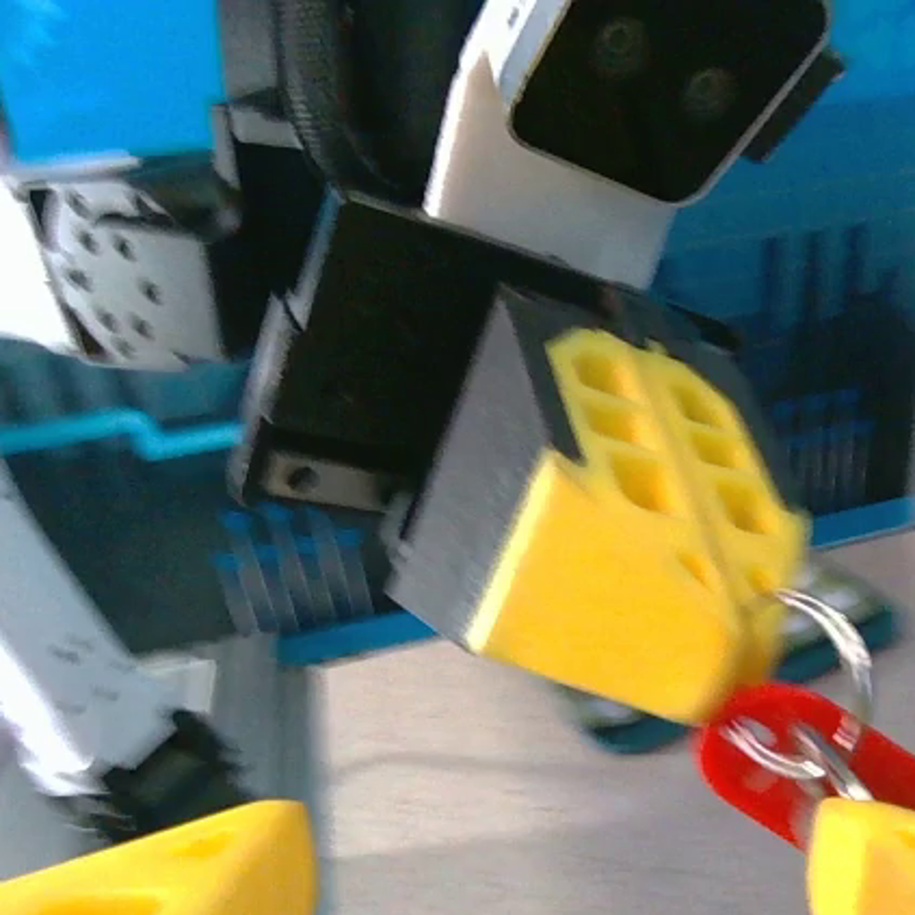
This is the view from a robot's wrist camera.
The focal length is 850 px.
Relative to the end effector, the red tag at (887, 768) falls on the right.
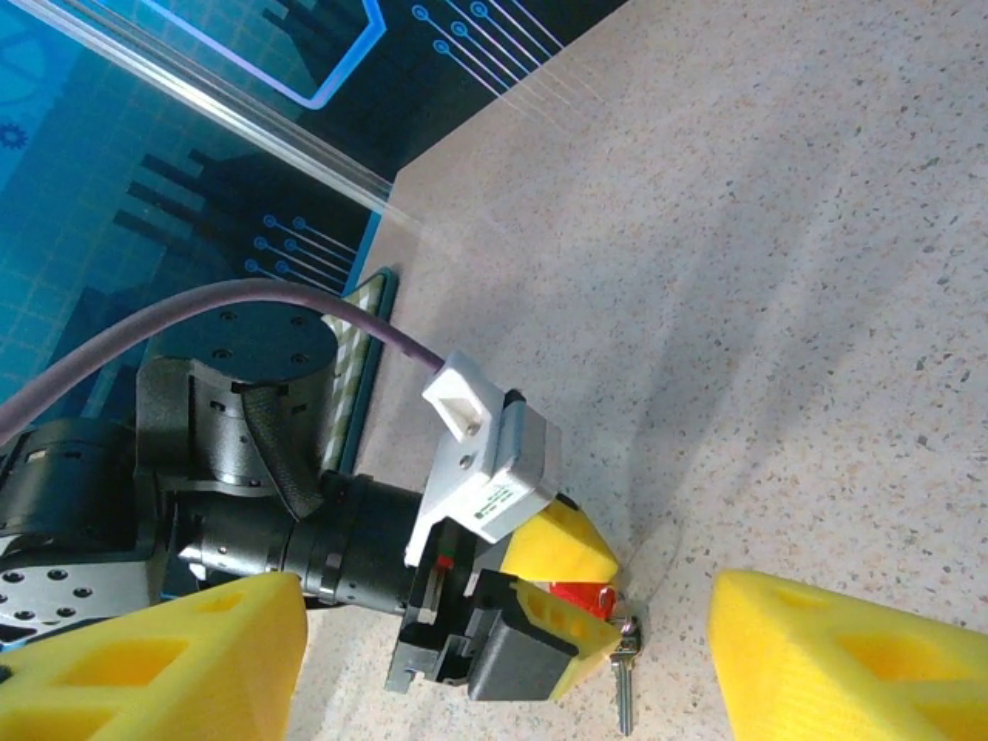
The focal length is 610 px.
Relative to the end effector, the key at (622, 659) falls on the right.
